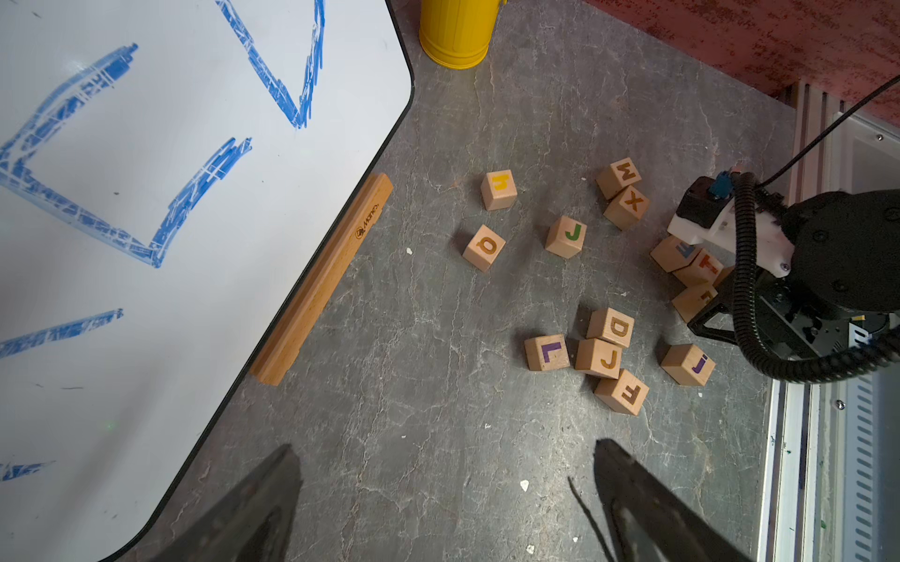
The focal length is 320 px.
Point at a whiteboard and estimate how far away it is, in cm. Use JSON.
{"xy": [198, 125], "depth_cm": 17.4}
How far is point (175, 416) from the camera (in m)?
0.207
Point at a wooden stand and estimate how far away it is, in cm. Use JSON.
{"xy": [279, 352], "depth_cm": 24.2}
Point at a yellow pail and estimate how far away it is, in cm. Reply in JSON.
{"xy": [457, 22], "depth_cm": 35.3}
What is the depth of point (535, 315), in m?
0.340
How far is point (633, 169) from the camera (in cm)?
37.0
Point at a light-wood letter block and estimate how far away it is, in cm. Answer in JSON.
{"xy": [483, 250], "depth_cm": 31.8}
